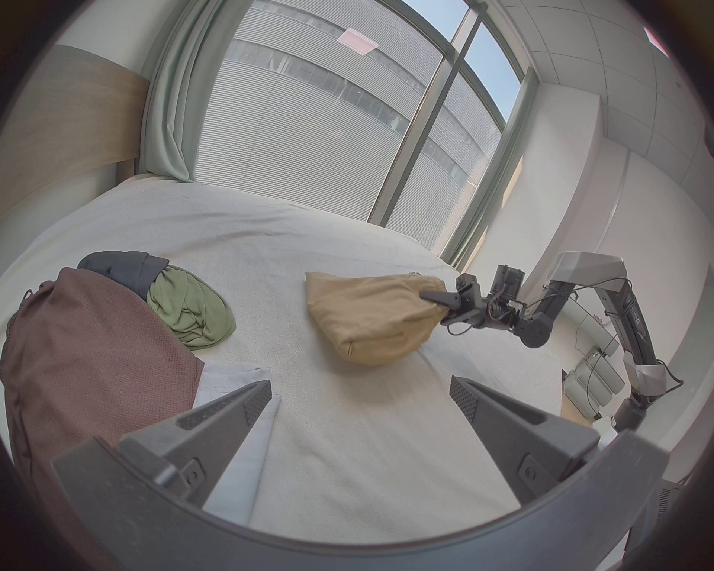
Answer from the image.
Q1. what is distance of the spot at column 214, row 311 to the camera
A: 21.5 cm B: 11.2 cm C: 41.5 cm D: 79.9 cm
A1. A

Q2. Which is more close to camera, the spot at column 433, row 320 or the spot at column 493, row 408?
A: the spot at column 493, row 408 B: the spot at column 433, row 320
A2. A

Q3. Need to know if the spot at column 479, row 405 is further from the camera than the spot at column 293, row 115.
A: No B: Yes
A3. A

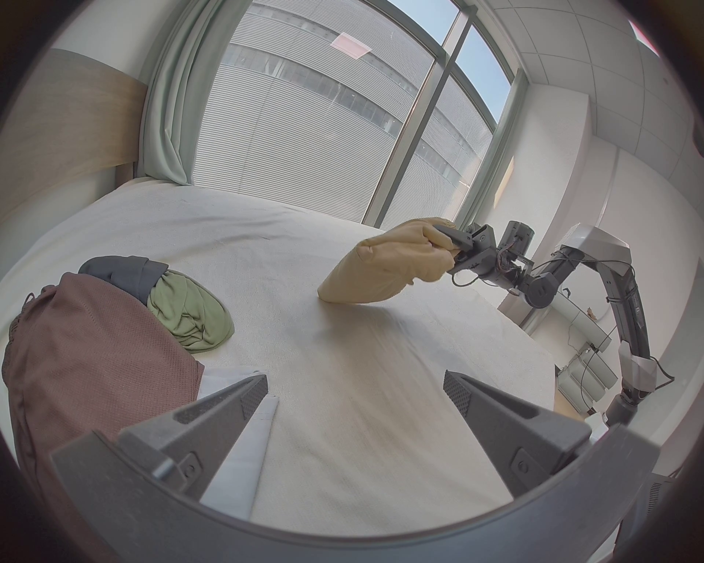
Q4. what is distance of the spot at column 333, row 141 to the camera
A: 106.4 cm B: 30.8 cm C: 70.4 cm D: 46.6 cm
A4. A

Q5. Which is more close to camera, the spot at column 506, row 377 or the spot at column 373, row 377?
A: the spot at column 373, row 377 B: the spot at column 506, row 377
A5. A

Q6. Need to know if the spot at column 458, row 187 is further from the camera than the spot at column 317, row 385.
A: Yes B: No
A6. A

